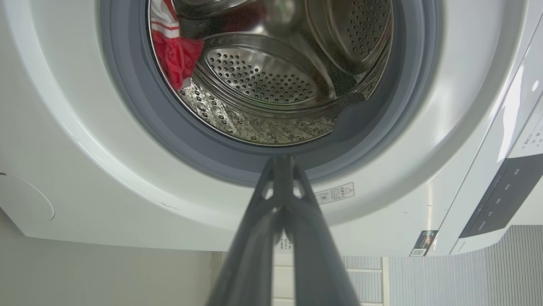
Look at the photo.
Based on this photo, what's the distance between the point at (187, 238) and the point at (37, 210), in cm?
24.0 centimetres

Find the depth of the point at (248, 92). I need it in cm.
72.2 centimetres

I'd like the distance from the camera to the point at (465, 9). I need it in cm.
23.2 centimetres

